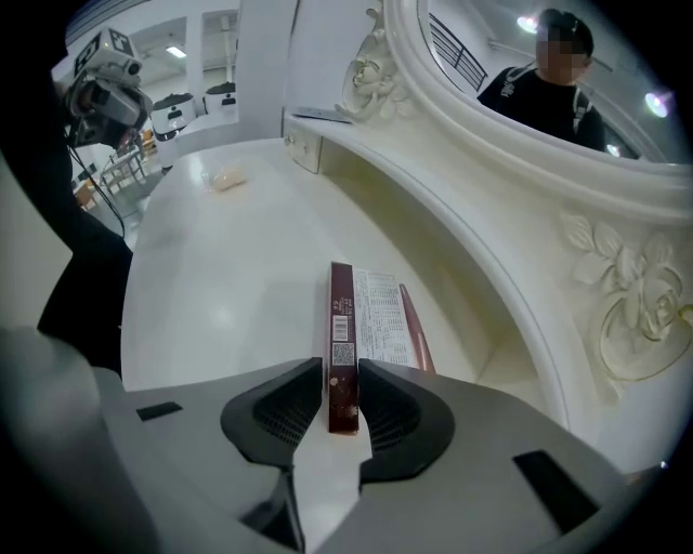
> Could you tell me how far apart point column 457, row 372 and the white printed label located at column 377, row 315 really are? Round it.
10 centimetres
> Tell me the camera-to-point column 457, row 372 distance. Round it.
13 centimetres
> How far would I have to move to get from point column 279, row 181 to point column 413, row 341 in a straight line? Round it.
30 centimetres
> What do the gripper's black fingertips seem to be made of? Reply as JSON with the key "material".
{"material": "rubber or soft plastic"}
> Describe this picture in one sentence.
A gripper holds a slim dark red box with printed text over a white vanity table with carved flowers and a mirror, in which a person in dark clothes is reflected.
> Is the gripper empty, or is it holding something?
The gripper is holding something between its jaws.
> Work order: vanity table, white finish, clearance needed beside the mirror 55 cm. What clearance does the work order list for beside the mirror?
The work order lists a clearance of 55 cm.
